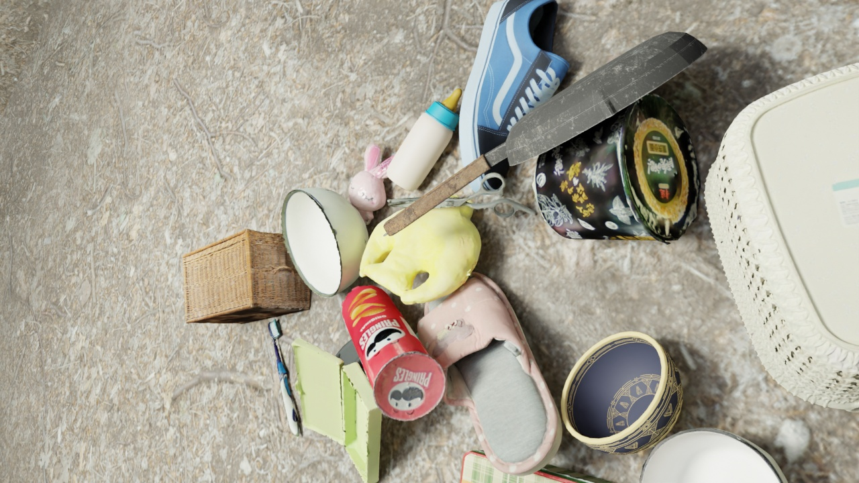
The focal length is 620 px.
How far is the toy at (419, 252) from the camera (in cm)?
74.3
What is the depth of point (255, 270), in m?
0.893
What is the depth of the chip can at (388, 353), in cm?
70.3
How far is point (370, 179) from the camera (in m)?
0.838
